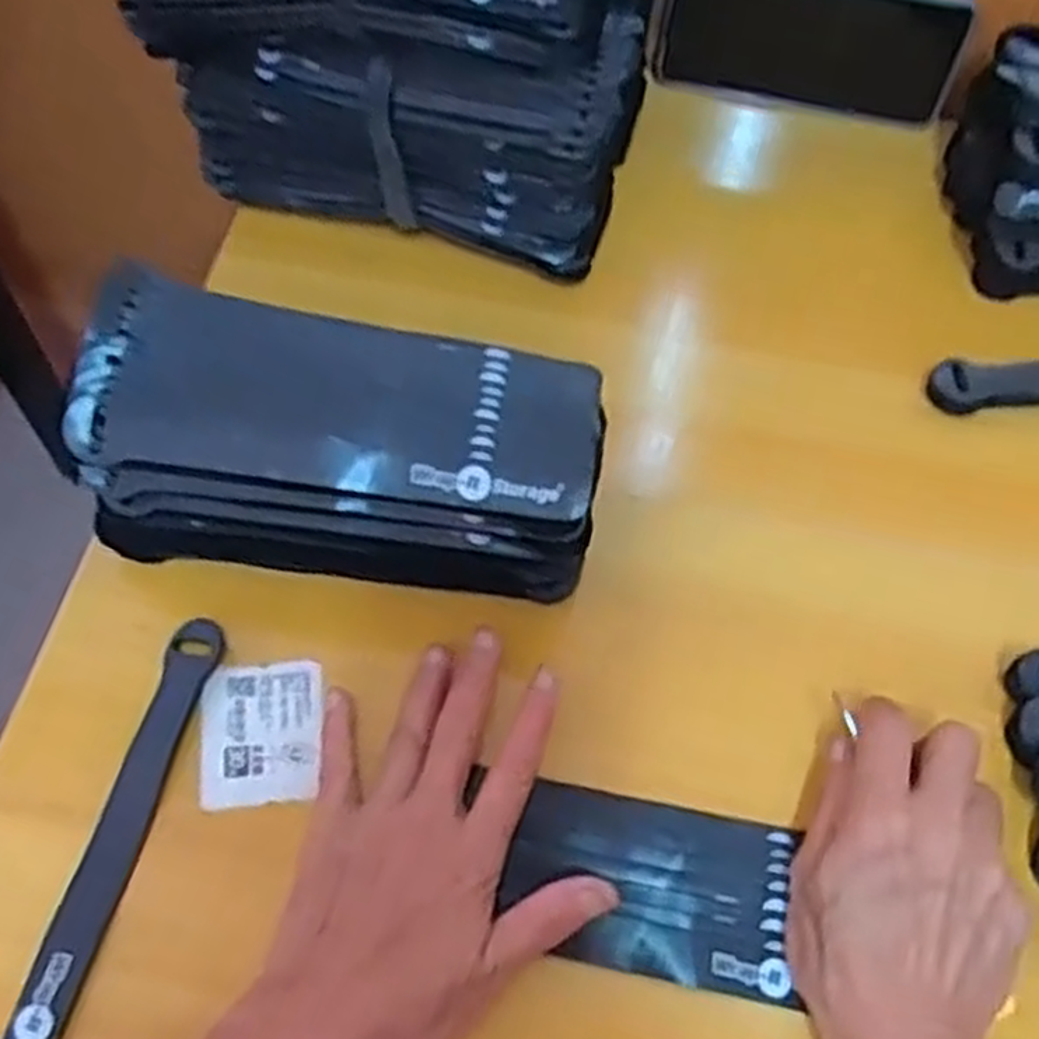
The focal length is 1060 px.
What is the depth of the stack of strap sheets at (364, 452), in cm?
44.0
